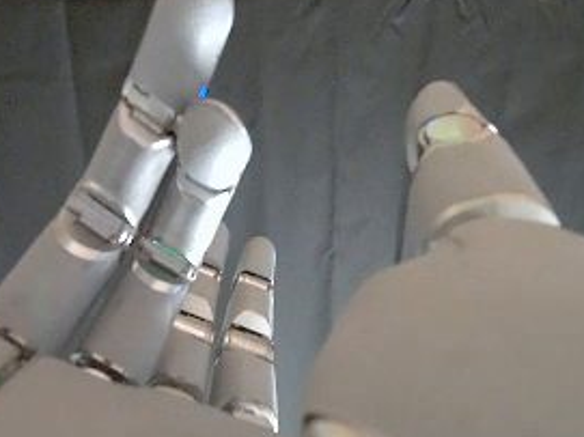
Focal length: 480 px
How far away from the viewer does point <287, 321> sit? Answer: Close to 0.622 metres.
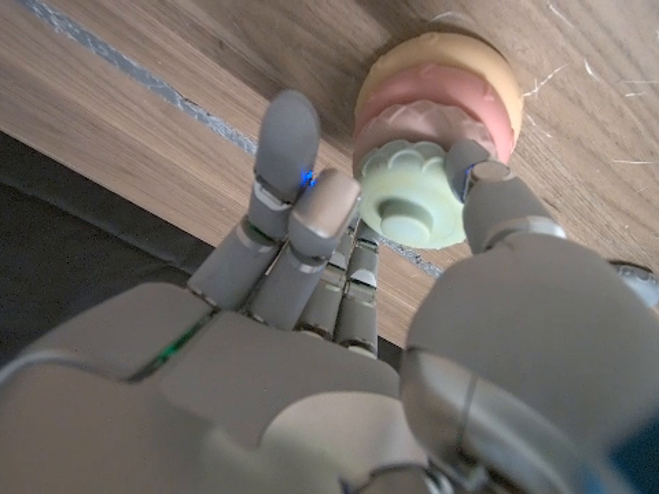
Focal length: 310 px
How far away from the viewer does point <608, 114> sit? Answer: Close to 0.150 metres.
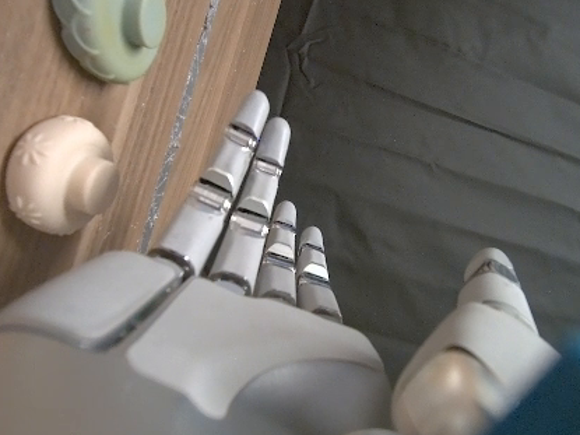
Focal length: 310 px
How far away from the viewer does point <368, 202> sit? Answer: Close to 0.526 metres.
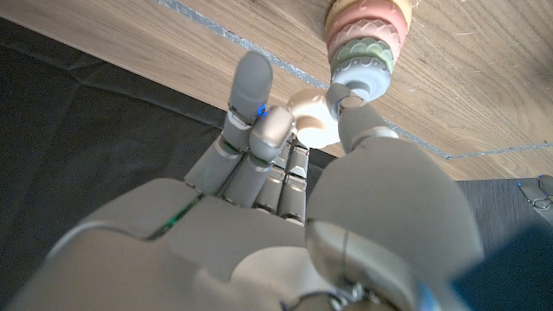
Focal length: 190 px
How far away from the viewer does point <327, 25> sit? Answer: Close to 0.228 metres.
